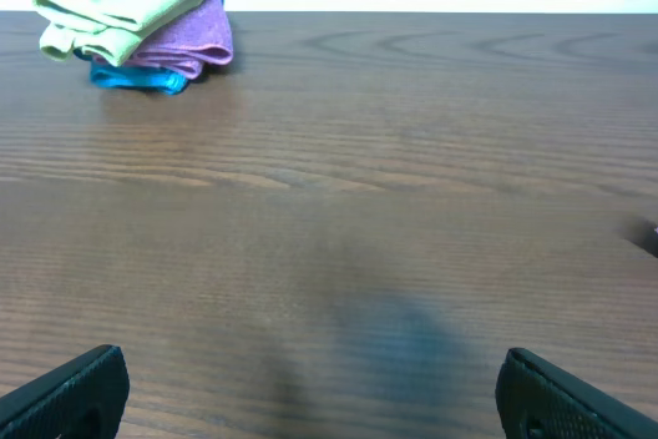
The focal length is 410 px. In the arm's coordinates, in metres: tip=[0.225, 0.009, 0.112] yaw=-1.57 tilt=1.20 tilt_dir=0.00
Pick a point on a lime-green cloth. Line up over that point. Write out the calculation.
Lime-green cloth: at (101, 26)
Spot straight below the gripper: below the picture
Offset right in the picture ≈ -0.175 m
Offset up in the picture ≈ 0.309 m
Picture right, in the arm's axes = (cos(yaw), sin(yaw)) = (cos(-1.57), sin(-1.57)) = (0.001, -1.000)
Picture up, in the arm's axes = (-sin(yaw), cos(yaw)) = (1.000, 0.001)
Move = offset right · picture right + offset up · picture up = -0.175 · (0.001, -1.000) + 0.309 · (1.000, 0.001) = (0.309, 0.175) m
Target = tip + move = (0.225, 0.009) + (0.309, 0.175) = (0.534, 0.184) m
Length of the move = √(0.309² + 0.175²) = 0.355 m
Lined up before the move (within 0.02 m)? 0.355 ≥ 0.02, so no
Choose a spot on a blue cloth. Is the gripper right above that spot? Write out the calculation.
Blue cloth: at (162, 80)
Spot straight below the gripper: below the picture
Offset right in the picture ≈ -0.147 m
Offset up in the picture ≈ 0.338 m
Picture right, in the arm's axes = (cos(yaw), sin(yaw)) = (cos(-1.57), sin(-1.57)) = (0.001, -1.000)
Picture up, in the arm's axes = (-sin(yaw), cos(yaw)) = (1.000, 0.001)
Move = offset right · picture right + offset up · picture up = -0.147 · (0.001, -1.000) + 0.338 · (1.000, 0.001) = (0.338, 0.147) m
Target = tip + move = (0.225, 0.009) + (0.338, 0.147) = (0.563, 0.156) m
Length of the move = √(0.338² + 0.147²) = 0.369 m
Lined up (within 0.02 m)? 0.369 ≥ 0.02, so no
